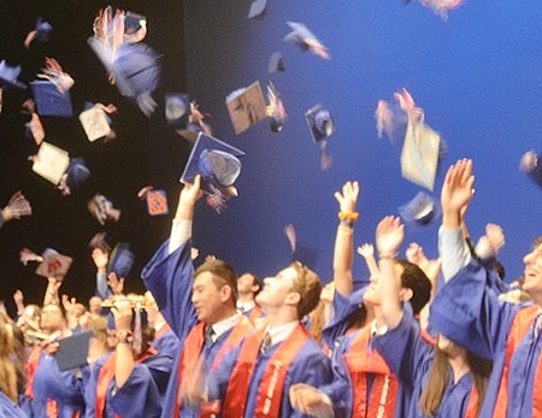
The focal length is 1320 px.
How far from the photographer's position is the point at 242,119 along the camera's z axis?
7.14m

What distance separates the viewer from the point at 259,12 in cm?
1079

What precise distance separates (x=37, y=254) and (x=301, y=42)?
15.8ft

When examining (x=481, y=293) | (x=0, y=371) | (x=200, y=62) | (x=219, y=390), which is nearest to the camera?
(x=481, y=293)

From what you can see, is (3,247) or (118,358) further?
(3,247)

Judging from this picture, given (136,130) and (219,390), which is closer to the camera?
(219,390)

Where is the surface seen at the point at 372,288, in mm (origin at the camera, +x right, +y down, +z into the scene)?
(395, 308, 5091)

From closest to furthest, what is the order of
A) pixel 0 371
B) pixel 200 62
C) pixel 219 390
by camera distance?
1. pixel 219 390
2. pixel 0 371
3. pixel 200 62

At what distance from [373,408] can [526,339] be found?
0.84 metres

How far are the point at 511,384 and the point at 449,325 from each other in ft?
0.99

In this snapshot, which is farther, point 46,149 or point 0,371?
point 46,149

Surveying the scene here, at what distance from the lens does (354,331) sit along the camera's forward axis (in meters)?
5.45

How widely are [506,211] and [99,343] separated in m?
3.66

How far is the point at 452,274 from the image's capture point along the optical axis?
14.6 feet

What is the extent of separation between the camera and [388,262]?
4.76 meters

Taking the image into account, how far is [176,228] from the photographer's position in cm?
584

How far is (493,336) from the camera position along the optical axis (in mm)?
4500

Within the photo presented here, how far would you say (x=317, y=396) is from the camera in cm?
490

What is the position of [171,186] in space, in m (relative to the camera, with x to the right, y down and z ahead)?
(-0.90, -0.21, 12.11)

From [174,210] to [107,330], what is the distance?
5.94 m

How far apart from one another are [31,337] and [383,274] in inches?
179

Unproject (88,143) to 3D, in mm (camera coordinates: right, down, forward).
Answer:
(-1699, -608, 12540)

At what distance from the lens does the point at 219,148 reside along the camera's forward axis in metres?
5.91
